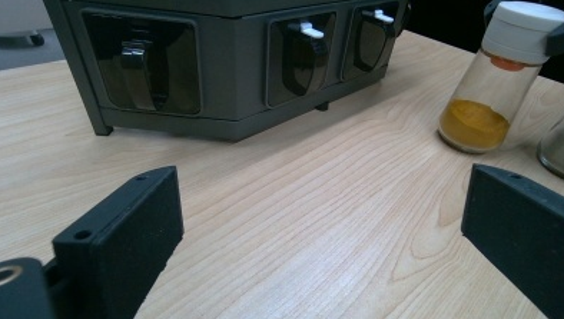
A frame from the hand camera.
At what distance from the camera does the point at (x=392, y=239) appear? 26.5 cm
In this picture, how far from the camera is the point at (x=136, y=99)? 29.1 cm
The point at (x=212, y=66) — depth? 29.2 cm
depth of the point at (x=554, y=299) 6.9 cm
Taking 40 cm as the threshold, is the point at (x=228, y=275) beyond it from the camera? no
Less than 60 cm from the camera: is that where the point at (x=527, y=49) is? yes
